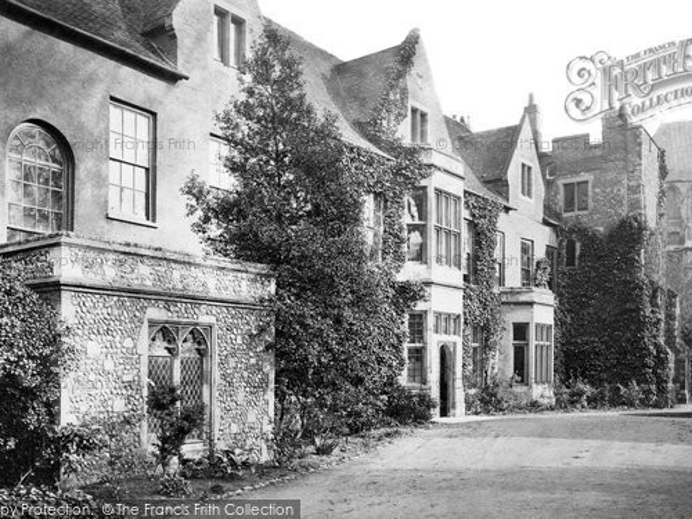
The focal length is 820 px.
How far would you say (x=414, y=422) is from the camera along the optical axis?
73.6 ft

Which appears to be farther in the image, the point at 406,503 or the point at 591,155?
the point at 591,155

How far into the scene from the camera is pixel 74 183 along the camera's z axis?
52.9 feet

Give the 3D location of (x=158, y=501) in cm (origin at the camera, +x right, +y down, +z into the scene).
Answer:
(-249, 322, 1092)

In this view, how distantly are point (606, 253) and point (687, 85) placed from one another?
7.52 metres

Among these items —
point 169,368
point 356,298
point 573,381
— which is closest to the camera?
point 169,368

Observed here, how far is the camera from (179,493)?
1140 cm

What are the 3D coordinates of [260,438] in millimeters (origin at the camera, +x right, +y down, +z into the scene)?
(-1529, 3206, 14777)

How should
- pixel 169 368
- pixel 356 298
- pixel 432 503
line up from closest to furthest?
pixel 432 503 < pixel 169 368 < pixel 356 298

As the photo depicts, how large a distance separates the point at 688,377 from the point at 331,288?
106 feet

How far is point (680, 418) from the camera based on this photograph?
25071mm

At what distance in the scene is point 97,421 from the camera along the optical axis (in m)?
11.8

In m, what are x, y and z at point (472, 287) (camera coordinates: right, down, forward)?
(4.43, 0.97, 28.87)

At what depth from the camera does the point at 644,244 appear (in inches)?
1387

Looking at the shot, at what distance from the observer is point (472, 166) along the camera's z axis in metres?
33.0

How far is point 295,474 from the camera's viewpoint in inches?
548

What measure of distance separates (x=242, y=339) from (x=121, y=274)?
9.73 ft

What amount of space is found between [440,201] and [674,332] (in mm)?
18358

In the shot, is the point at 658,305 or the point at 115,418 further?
the point at 658,305

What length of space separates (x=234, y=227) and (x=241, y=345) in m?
2.59

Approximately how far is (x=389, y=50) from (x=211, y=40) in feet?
30.1

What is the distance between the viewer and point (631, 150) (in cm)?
3601

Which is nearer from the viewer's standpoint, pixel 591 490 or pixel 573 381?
pixel 591 490
